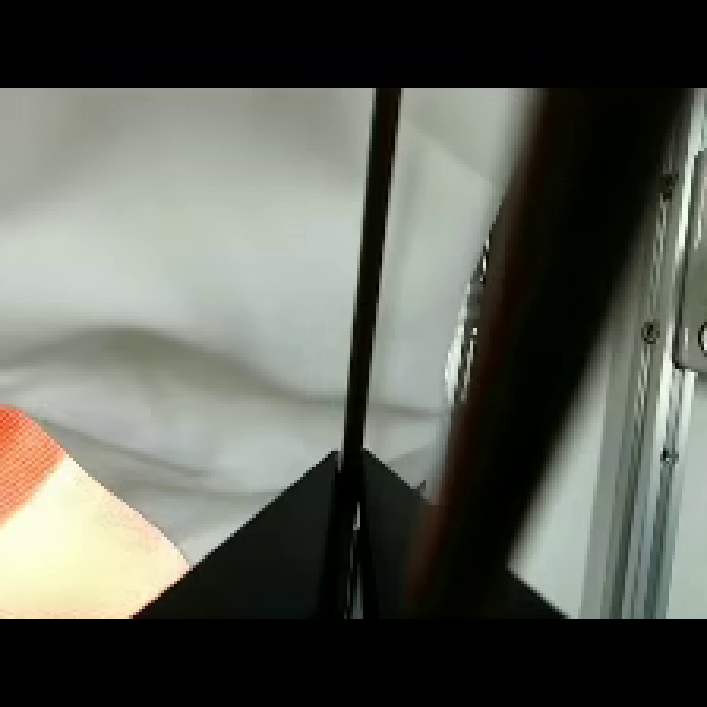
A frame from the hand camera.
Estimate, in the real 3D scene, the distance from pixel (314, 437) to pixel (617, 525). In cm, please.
Approx. 15.0 centimeters
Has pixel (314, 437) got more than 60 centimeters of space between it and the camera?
No
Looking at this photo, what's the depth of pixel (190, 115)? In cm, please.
Approx. 27.2 centimeters
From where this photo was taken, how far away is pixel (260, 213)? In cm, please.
Approx. 27.8 centimeters
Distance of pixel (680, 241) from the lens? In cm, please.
Approx. 34.0 centimeters
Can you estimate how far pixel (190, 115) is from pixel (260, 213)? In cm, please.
Approx. 4.2 centimeters
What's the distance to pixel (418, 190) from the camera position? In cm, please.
Approx. 30.2 centimeters
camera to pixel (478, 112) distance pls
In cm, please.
Approx. 31.0 centimeters
